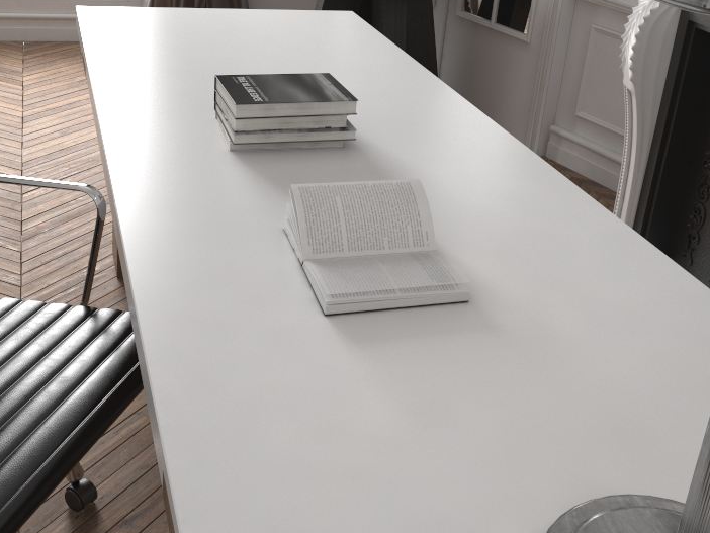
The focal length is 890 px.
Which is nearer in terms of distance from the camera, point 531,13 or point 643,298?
point 643,298

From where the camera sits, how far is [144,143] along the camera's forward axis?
181 cm

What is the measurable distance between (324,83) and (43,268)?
1326 mm

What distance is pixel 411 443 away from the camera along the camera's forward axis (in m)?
1.07

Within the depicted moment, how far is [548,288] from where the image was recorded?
1.41m

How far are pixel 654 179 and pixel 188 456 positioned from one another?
2.41m

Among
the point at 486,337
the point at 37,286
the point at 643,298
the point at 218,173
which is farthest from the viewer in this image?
the point at 37,286

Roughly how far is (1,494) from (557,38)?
3.12 metres

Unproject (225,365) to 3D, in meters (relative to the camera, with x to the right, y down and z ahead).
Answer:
(-0.16, 0.12, 1.18)

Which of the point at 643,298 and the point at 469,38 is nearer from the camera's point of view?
the point at 643,298

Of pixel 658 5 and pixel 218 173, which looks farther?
pixel 658 5

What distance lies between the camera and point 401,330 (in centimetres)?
128

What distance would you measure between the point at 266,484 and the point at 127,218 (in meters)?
0.67

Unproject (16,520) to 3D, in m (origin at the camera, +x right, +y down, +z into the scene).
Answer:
(-0.43, 0.32, 1.21)

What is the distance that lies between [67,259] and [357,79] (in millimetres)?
1164

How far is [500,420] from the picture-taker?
112cm

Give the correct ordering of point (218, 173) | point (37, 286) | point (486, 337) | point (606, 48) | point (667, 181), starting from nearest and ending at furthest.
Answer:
point (486, 337), point (218, 173), point (37, 286), point (667, 181), point (606, 48)

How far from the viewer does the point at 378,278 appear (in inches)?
52.5

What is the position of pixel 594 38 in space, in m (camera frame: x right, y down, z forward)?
(1.01, -0.96, 3.66)

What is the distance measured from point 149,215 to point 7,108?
2.81 m

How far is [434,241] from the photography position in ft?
4.82

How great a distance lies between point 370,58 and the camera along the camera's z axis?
251cm

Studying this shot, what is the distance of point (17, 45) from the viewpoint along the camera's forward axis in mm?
4852
